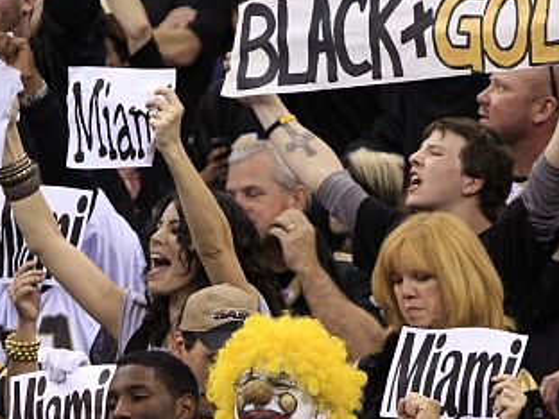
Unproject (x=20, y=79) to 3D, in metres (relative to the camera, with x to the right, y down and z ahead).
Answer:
(-0.83, -0.42, 19.67)

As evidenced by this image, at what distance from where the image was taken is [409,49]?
67.3ft

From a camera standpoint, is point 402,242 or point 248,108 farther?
point 248,108

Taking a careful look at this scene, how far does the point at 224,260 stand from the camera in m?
19.1

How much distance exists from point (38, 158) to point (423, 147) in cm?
212

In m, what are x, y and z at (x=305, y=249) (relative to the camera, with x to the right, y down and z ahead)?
(0.08, 0.13, 19.57)

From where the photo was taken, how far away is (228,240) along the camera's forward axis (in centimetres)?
1922

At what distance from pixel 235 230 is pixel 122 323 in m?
0.48

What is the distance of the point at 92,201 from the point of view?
20699 mm

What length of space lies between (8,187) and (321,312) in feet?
3.51

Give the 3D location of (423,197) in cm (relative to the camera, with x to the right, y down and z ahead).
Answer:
(47, -4, 1986)

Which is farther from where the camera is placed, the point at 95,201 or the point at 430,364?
the point at 95,201

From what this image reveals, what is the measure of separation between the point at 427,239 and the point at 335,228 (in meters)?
4.19

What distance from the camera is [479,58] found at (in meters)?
20.2

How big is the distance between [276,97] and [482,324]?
9.22 ft

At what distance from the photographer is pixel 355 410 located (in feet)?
56.3

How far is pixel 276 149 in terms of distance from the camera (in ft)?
67.8

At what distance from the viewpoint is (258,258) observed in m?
20.0

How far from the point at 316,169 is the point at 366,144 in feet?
7.14

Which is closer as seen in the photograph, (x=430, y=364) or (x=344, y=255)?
(x=430, y=364)

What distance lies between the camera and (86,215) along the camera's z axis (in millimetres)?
20622
